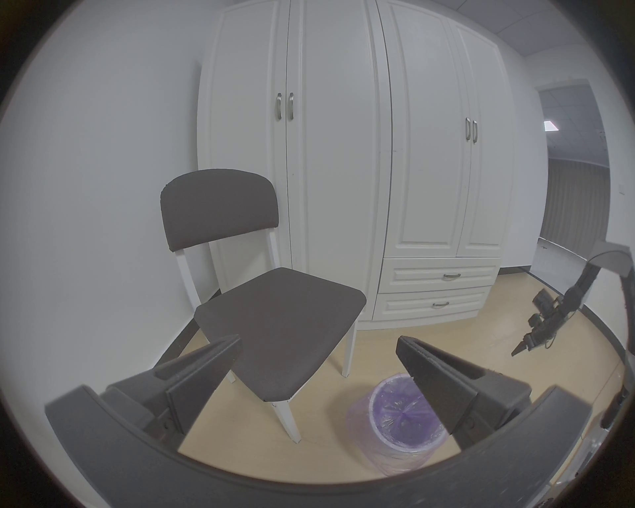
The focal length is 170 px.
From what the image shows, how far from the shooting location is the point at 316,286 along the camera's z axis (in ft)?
1.75

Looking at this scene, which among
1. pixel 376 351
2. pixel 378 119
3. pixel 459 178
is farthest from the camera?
pixel 376 351

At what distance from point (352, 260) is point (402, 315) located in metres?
0.45

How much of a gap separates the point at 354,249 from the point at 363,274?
133 mm

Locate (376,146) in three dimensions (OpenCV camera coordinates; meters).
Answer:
(0.222, -0.408, 0.559)

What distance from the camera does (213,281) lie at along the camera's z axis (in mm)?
1054

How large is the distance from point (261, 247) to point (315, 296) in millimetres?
364

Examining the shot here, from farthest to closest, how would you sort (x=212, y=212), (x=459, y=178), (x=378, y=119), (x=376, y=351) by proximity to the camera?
(x=376, y=351), (x=459, y=178), (x=378, y=119), (x=212, y=212)

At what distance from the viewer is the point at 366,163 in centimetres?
58.7

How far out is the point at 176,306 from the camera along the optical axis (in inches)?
28.14

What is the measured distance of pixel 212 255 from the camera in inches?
28.86

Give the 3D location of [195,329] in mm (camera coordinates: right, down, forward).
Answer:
(-716, 440, 821)

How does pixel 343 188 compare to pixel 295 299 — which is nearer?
pixel 295 299

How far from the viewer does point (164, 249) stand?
2.158 ft

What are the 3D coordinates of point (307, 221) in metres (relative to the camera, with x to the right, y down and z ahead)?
(-0.039, -0.133, 0.678)

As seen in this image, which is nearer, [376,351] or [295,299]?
[295,299]

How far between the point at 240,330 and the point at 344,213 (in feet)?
1.75

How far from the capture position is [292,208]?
0.66 m

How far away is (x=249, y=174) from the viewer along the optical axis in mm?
515

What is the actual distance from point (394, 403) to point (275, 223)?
747mm

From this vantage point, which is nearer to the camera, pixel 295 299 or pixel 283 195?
pixel 295 299

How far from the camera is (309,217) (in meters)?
0.67

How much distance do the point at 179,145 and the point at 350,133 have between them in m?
0.89
